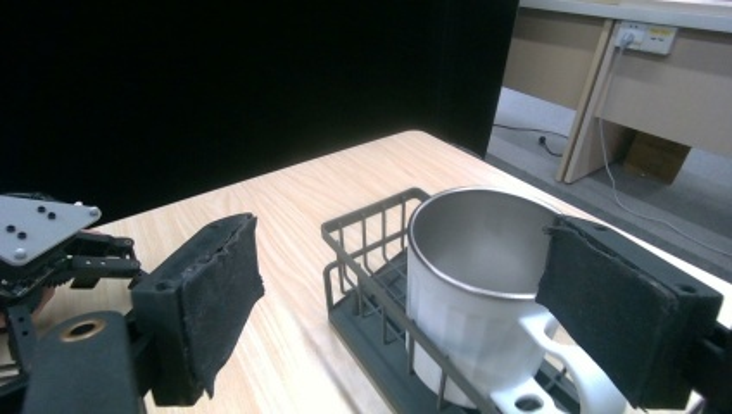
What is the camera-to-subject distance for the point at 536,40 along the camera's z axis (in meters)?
1.629

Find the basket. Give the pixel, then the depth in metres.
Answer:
(372, 285), 0.225 metres

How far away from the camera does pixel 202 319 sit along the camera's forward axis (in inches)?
2.69

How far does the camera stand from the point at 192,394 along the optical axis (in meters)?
0.067

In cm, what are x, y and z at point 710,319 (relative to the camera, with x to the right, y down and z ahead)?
(5.7, 1.9, 6.2)

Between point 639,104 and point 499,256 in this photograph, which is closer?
point 499,256

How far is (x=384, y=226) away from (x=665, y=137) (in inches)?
60.58

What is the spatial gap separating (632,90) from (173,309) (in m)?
1.745

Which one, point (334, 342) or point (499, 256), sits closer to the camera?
point (499, 256)

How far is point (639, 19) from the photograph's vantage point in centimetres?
128.0

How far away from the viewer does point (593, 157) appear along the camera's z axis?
1713 mm

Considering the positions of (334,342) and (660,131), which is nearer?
(334,342)

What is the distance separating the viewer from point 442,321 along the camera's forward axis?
17.9 cm

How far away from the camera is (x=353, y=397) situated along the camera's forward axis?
0.888 feet

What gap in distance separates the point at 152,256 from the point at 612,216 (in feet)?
5.544

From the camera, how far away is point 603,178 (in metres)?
1.783

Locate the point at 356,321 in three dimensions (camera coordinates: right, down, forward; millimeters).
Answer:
(-7, 94, 305)

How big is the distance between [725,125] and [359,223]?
1.436m
